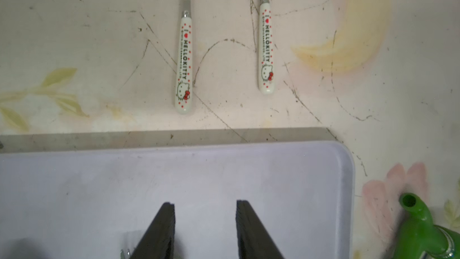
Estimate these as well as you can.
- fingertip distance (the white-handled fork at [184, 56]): 0.12 metres
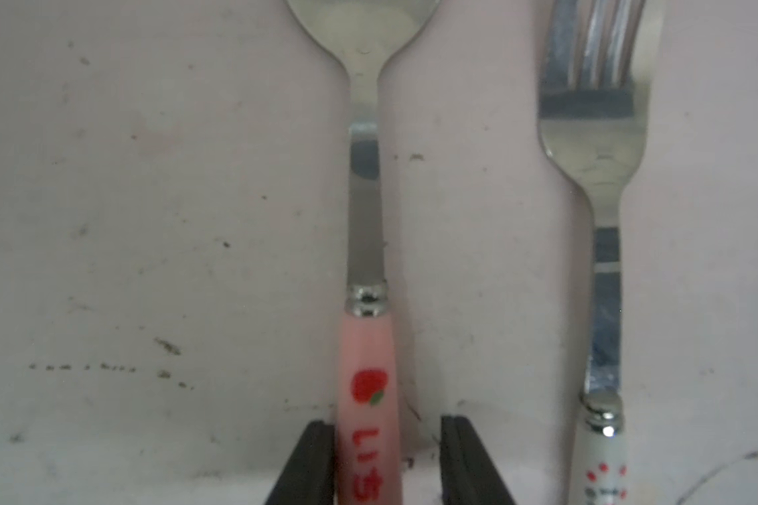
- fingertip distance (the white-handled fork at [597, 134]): 0.08 metres
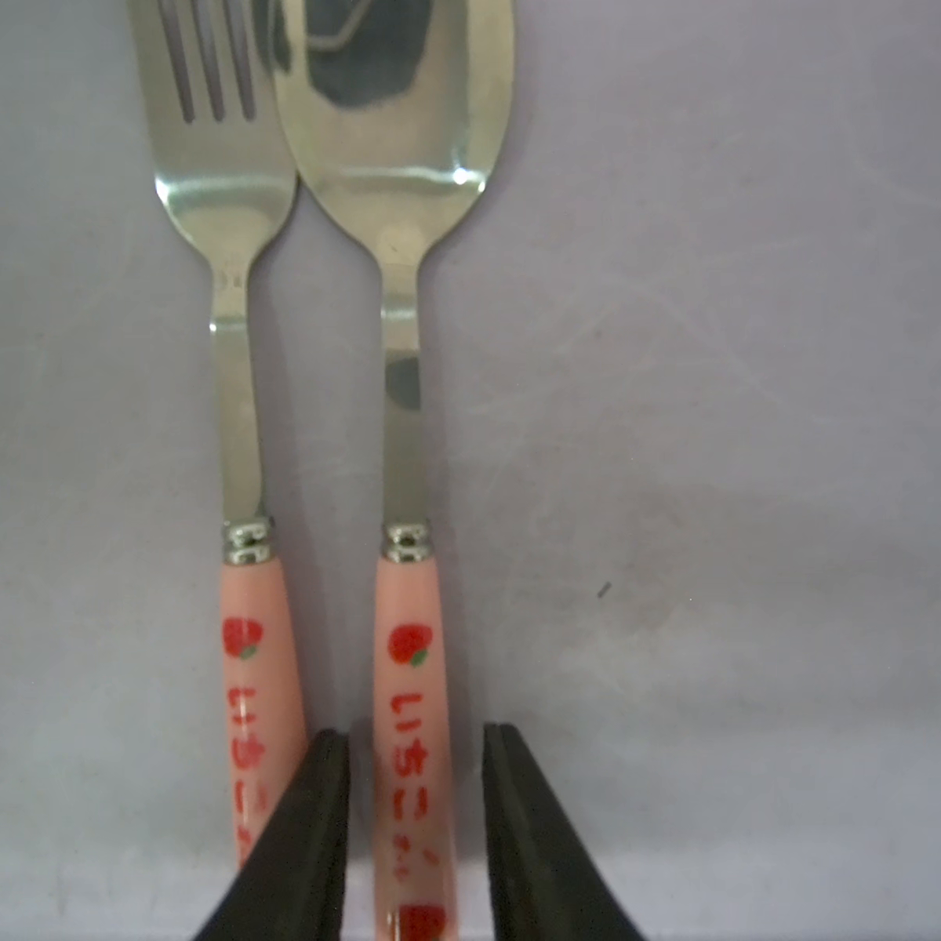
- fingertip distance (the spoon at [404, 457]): 0.05 metres
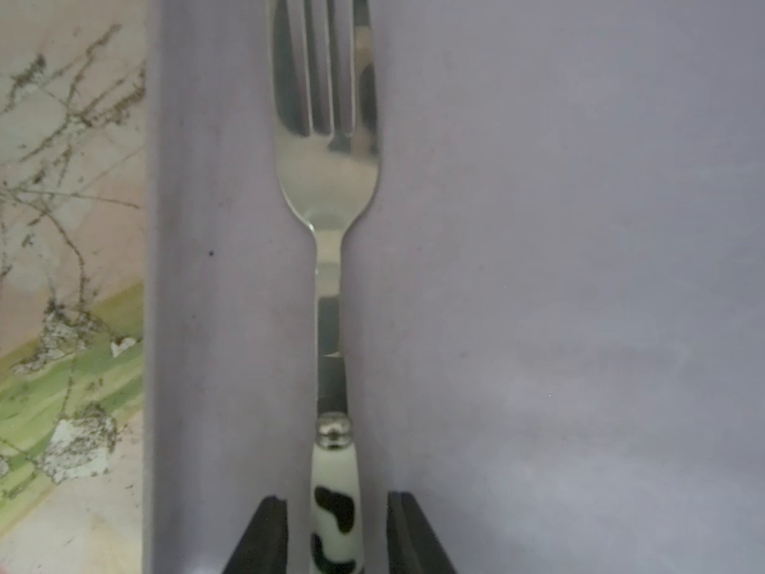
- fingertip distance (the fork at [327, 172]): 0.07 metres
